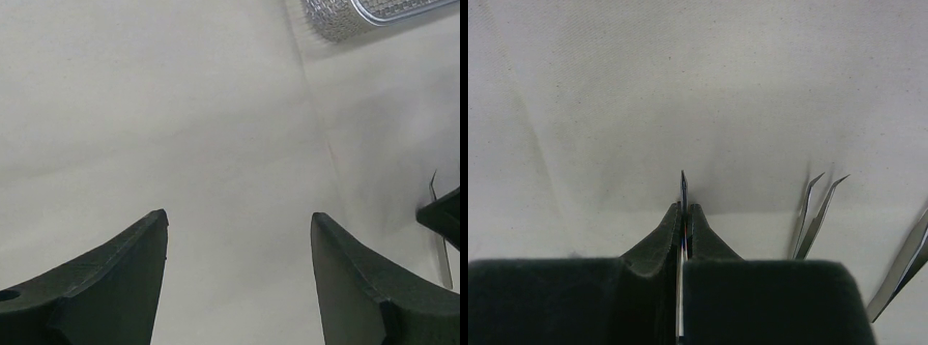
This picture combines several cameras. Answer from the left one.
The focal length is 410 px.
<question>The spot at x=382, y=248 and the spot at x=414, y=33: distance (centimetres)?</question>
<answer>Roughly 19.4cm.</answer>
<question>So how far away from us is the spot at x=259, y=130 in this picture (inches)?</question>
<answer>Roughly 12.3in.</answer>
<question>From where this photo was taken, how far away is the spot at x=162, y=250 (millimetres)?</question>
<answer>About 143mm from the camera.</answer>
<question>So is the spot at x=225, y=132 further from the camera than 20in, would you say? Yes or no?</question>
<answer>no</answer>
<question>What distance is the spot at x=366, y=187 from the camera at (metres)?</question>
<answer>The depth is 0.344m.</answer>
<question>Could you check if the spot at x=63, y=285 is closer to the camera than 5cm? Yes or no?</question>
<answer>no</answer>
